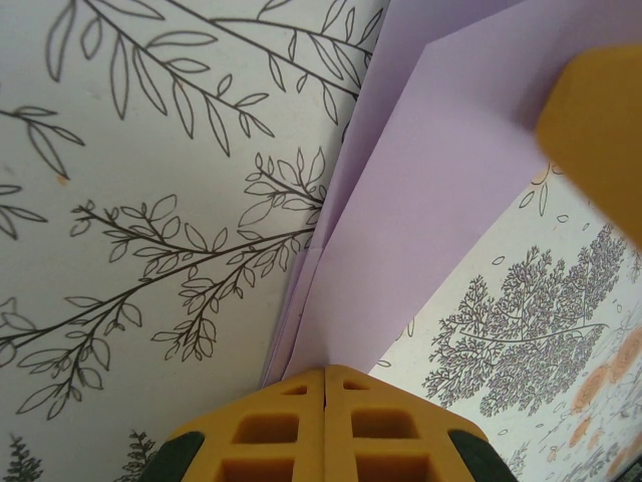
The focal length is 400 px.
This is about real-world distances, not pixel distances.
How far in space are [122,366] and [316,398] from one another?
35mm

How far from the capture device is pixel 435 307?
0.359 feet

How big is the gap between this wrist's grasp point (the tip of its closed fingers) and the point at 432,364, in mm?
42

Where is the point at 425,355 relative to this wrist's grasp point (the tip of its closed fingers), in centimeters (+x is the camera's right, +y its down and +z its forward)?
(3.0, -0.1, 2.2)

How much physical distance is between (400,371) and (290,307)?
4.7 cm

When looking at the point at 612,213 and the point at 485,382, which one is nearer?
the point at 612,213

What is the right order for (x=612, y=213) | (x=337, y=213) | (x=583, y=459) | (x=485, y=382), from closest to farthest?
(x=612, y=213) → (x=337, y=213) → (x=485, y=382) → (x=583, y=459)

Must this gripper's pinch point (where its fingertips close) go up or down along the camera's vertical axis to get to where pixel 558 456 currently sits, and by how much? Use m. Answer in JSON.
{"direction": "down", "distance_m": 0.089}

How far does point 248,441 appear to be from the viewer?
0.072 m

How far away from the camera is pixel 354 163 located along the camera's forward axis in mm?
78

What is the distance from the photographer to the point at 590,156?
0.199 feet

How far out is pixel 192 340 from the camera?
0.072 meters

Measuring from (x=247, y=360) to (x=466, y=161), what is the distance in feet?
0.214

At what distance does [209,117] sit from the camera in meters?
0.061

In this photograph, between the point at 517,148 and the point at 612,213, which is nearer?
the point at 612,213

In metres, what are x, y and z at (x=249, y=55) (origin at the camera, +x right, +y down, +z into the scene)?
(-0.010, -0.029, 0.061)

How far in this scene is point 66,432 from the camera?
0.066m

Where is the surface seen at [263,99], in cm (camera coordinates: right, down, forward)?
(-0.9, -2.3, 6.4)

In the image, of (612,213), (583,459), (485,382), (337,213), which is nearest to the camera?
(612,213)

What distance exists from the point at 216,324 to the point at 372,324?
0.040 meters

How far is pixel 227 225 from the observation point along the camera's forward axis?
68 mm

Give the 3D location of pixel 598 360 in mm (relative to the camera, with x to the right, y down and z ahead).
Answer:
(147, 63, 204)

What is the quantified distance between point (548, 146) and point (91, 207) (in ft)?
0.243

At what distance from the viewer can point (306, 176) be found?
7.3 centimetres

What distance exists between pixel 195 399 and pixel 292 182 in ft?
0.152

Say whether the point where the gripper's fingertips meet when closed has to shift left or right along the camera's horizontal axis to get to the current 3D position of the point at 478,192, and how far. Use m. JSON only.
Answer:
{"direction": "right", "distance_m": 0.038}

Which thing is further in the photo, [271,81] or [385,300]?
[385,300]
